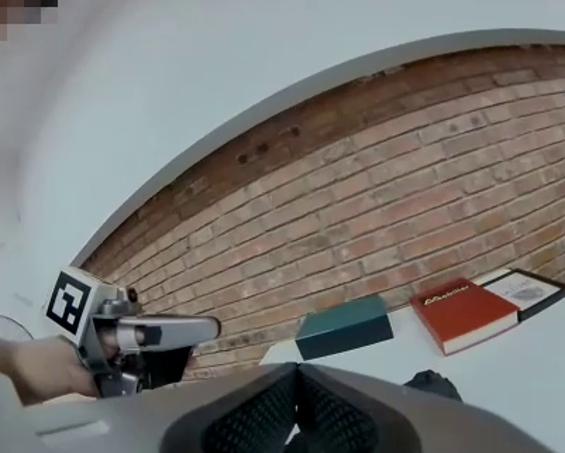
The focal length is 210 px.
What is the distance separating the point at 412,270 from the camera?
21.48 inches

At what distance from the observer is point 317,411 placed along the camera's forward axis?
0.241 feet

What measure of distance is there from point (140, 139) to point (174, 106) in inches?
6.99

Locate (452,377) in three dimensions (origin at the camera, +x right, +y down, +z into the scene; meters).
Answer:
(0.274, 0.233, 0.224)

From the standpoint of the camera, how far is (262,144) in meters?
0.69

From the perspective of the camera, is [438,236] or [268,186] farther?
[268,186]

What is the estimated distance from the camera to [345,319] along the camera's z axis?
0.49m

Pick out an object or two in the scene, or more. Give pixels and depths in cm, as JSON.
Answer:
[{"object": "umbrella", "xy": [436, 385], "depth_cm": 17.1}]

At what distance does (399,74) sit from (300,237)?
24.22 inches

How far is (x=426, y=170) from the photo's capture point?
539 mm

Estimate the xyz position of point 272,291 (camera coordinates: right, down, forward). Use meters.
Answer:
(-0.035, 0.215, 0.682)

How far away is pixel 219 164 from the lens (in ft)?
2.45

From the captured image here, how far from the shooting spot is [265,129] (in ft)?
2.27

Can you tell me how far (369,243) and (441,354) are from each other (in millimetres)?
356

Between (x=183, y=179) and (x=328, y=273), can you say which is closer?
(x=328, y=273)

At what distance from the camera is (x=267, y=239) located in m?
0.69

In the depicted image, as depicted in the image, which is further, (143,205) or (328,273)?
(143,205)

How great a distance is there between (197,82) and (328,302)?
812 mm
